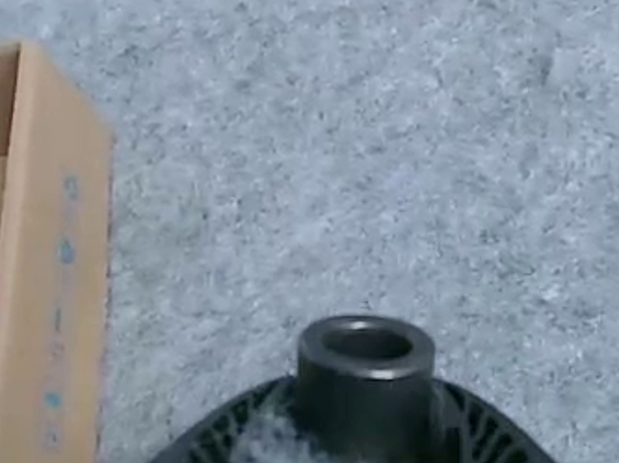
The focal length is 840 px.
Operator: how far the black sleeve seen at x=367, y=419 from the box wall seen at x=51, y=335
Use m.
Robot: 0.154 metres
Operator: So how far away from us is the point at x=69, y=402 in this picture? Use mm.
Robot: 243 millimetres
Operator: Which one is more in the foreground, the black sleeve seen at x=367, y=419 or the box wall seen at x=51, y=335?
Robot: the black sleeve
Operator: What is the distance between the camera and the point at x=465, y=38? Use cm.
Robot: 28.2 centimetres
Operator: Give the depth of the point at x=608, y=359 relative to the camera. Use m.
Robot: 0.224 metres
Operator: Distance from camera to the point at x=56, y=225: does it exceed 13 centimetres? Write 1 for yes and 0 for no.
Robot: 1
